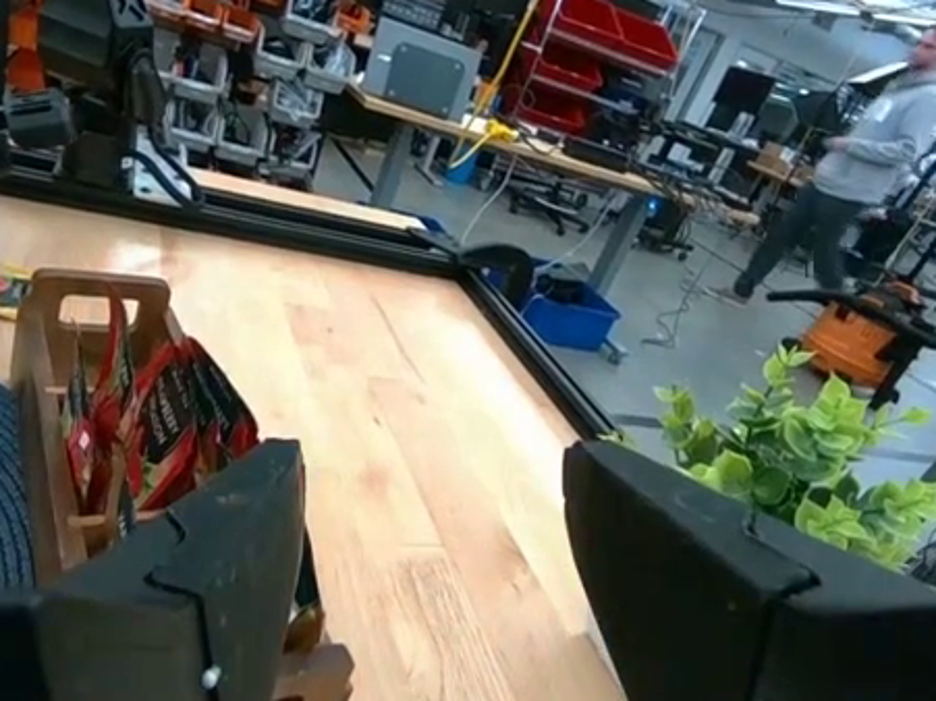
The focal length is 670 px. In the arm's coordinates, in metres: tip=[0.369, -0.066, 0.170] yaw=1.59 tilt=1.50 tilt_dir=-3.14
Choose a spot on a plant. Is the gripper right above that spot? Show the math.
Plant: pixel (773, 459)
Where the gripper would land: below the picture
Offset right in the picture: about 0.155 m
Offset up in the picture: about 0.112 m
Picture right, in the arm's axes = (cos(yaw), sin(yaw)) = (cos(1.59), sin(1.59)) = (-0.019, 1.000)
Picture up, in the arm's axes = (-sin(yaw), cos(yaw)) = (-1.000, -0.019)
Move = offset right * picture right + offset up * picture up = 0.155 * (-0.019, 1.000) + 0.112 * (-1.000, -0.019) = (-0.115, 0.153) m
New position = tip + move = (0.369, -0.066) + (-0.115, 0.153) = (0.254, 0.087) m
Distance to move = sqrt((-0.115)^2 + 0.153^2) = 0.191 m
Lined up (within 0.02 m)? 0.191 >= 0.02, so no
